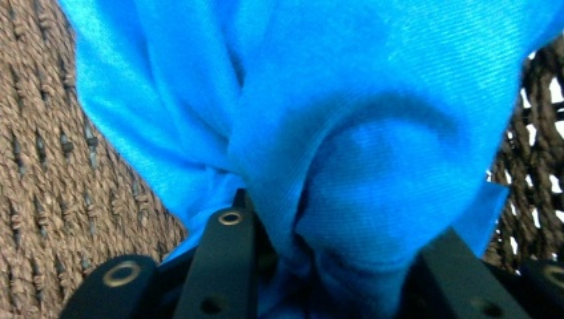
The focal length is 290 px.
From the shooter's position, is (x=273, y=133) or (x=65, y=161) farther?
(x=65, y=161)

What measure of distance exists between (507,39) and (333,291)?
0.209 feet

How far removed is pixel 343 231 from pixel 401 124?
0.080 feet

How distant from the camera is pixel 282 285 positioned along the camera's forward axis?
0.08 m

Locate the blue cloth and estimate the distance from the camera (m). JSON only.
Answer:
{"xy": [346, 133], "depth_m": 0.058}

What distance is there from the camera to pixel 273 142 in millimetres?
67

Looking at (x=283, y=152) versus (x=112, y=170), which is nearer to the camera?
(x=283, y=152)

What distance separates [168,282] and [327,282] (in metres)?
0.04

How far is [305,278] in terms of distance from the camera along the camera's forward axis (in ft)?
0.26

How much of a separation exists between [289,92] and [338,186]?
0.02 metres

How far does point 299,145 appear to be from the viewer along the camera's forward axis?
6.2 centimetres

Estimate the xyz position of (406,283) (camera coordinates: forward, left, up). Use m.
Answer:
(0.066, -0.029, -0.029)

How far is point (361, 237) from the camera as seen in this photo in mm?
58

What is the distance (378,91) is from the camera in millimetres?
52

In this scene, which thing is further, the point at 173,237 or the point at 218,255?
the point at 173,237

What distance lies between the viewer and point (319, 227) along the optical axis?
0.06 metres

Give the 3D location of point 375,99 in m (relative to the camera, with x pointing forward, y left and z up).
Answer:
(0.052, -0.017, 0.011)

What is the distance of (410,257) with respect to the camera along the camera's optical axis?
0.06 m
